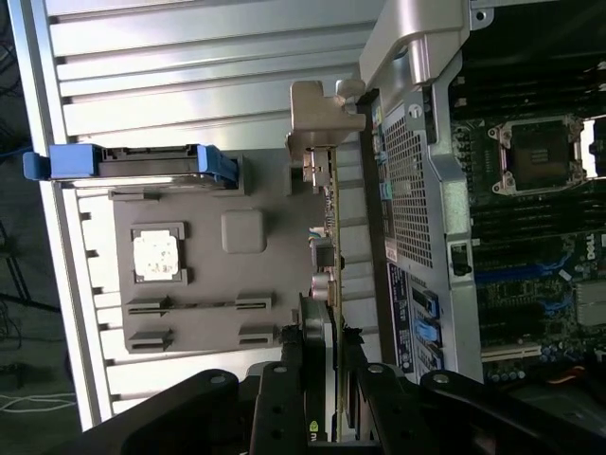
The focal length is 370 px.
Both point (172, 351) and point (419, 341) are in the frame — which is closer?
point (419, 341)

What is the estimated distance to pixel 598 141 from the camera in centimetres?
37.3

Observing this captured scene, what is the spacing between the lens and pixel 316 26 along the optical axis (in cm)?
37.6

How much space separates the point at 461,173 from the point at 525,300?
0.234 m

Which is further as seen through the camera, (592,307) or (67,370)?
(67,370)

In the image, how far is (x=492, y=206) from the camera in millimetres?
376

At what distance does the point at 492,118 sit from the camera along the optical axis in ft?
1.211

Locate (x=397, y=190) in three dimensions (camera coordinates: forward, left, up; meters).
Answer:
(0.319, -0.082, 0.036)

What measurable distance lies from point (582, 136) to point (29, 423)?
172.0 cm

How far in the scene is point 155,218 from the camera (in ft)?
1.255

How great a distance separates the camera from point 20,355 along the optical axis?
1271 mm

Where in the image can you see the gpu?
(331, 237)

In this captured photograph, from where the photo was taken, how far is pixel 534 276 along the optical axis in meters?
0.382

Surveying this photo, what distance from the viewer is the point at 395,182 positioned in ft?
1.048

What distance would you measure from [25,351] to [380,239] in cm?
142.2

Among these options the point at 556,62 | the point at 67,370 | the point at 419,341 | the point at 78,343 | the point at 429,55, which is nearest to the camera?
the point at 429,55

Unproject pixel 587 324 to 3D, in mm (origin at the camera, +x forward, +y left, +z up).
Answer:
(385, -299, -97)

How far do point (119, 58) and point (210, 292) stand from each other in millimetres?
259
